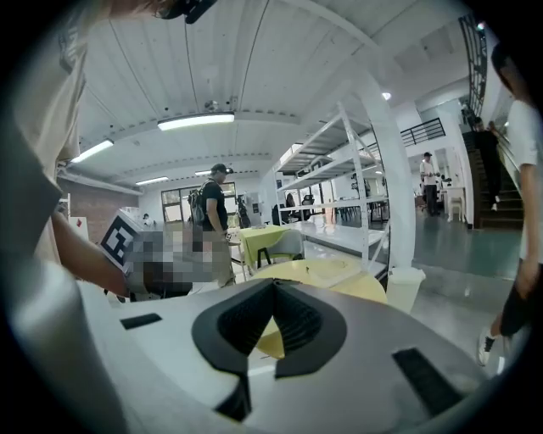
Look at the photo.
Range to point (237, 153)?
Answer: 366.4 cm
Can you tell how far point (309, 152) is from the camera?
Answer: 184.4 cm
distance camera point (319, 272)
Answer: 52.2 cm
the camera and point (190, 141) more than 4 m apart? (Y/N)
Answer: N
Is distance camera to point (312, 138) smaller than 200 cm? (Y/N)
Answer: Y
